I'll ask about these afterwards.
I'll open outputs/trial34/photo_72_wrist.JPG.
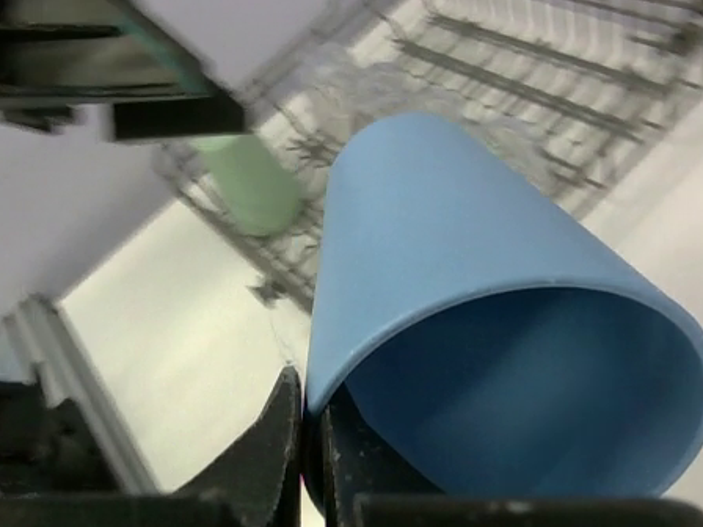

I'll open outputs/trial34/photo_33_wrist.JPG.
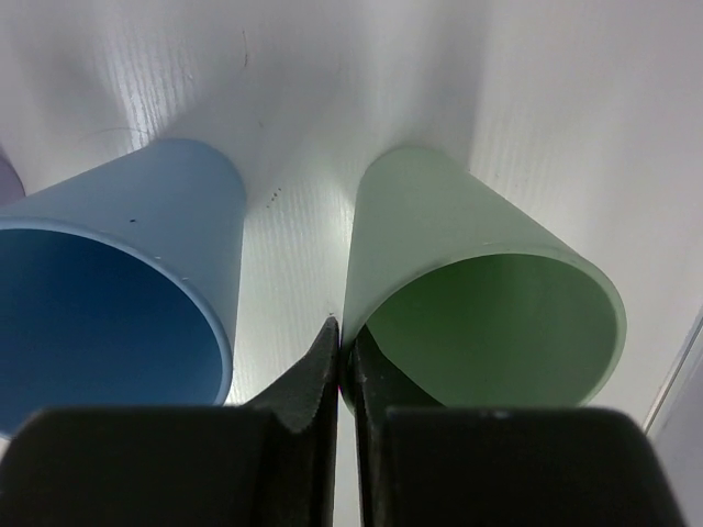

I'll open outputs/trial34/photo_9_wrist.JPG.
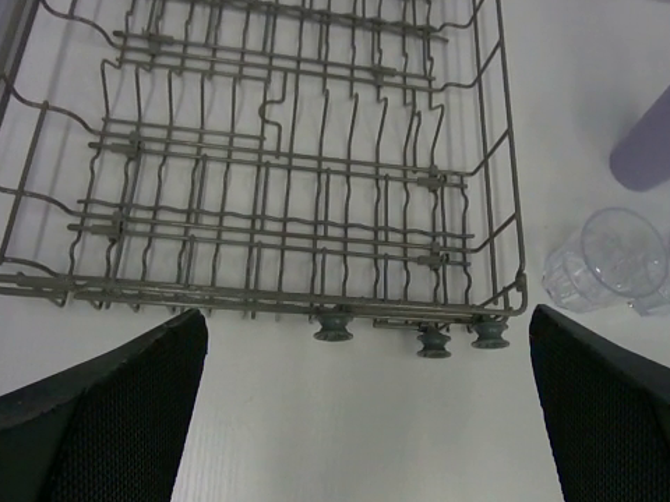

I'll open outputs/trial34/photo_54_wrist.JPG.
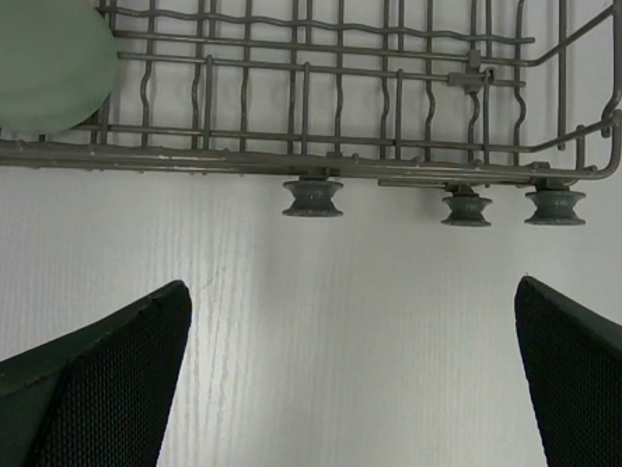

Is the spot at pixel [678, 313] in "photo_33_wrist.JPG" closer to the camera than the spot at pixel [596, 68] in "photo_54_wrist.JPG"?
yes
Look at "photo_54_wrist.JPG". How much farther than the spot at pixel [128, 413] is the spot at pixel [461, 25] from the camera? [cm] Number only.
23.1
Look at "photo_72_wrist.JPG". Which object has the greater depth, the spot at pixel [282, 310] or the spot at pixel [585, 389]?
spot at pixel [282, 310]
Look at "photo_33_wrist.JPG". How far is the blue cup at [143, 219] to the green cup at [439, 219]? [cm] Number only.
8.4
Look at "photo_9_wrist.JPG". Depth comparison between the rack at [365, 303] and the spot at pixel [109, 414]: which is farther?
rack at [365, 303]
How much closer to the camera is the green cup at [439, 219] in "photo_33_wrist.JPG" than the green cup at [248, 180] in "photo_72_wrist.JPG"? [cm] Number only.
51.0
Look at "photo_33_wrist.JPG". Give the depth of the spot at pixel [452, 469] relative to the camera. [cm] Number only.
3.1
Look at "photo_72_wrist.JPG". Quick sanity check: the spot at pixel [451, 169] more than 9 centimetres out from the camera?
yes
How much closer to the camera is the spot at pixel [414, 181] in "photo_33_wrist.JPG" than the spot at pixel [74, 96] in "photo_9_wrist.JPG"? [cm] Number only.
36.2
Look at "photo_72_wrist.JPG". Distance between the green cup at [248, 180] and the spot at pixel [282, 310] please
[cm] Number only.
13.8
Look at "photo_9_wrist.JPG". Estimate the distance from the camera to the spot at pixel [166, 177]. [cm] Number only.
51.2
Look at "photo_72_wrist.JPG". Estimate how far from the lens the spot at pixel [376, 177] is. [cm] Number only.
17.7
